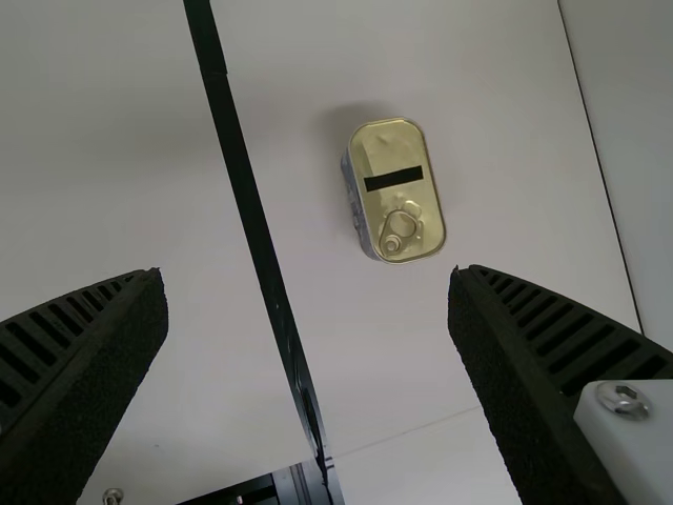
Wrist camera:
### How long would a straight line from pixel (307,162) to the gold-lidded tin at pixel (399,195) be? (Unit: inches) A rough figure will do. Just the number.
3

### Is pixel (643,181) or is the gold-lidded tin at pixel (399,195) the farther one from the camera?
pixel (643,181)

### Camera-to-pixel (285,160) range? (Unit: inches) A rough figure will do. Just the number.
13

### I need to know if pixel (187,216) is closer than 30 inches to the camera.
Yes

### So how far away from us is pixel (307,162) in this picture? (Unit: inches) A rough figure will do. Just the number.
13

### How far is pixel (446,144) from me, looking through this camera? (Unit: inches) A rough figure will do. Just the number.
14

